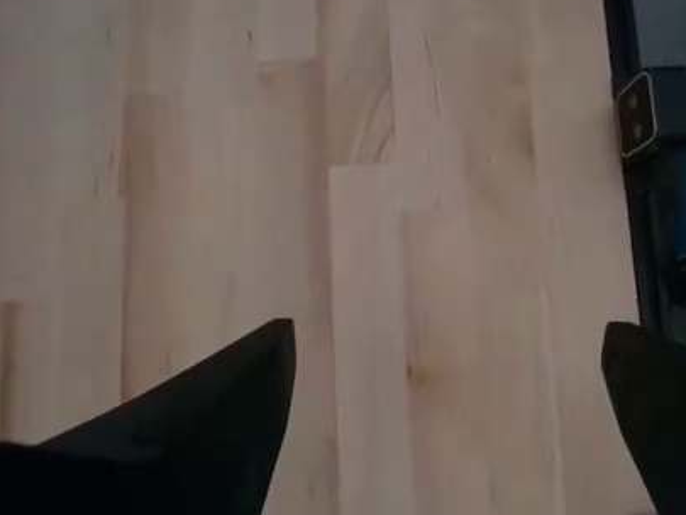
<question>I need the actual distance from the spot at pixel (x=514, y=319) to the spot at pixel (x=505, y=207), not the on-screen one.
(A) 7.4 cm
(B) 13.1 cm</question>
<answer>(A)</answer>
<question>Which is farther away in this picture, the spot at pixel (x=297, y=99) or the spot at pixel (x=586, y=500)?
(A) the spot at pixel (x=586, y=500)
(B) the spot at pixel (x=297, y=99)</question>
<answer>(B)</answer>
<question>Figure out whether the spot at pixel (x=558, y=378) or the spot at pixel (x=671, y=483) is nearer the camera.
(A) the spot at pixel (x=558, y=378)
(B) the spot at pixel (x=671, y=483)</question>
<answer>(B)</answer>
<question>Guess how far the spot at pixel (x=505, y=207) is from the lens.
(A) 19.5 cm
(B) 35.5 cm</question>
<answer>(B)</answer>
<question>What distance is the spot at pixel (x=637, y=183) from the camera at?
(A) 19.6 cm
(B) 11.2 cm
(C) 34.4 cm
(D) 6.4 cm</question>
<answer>(C)</answer>
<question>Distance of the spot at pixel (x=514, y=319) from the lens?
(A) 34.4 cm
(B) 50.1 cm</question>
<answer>(A)</answer>
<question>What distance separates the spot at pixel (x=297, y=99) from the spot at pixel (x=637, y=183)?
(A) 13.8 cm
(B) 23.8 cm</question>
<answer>(B)</answer>
